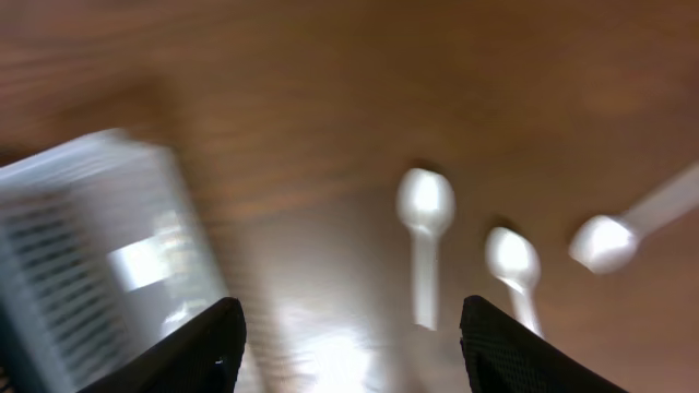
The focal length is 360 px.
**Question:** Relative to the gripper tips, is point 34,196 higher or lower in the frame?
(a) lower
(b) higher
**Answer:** (b)

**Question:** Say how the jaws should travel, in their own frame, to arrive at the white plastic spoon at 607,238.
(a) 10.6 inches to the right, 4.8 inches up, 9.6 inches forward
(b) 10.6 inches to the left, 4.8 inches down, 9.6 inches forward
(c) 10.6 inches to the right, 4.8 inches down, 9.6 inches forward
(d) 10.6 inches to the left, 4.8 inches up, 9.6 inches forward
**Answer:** (c)

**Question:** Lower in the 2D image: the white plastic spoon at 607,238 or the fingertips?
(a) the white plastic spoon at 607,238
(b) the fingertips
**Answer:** (b)

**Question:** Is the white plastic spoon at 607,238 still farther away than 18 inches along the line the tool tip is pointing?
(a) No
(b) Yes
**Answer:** (a)

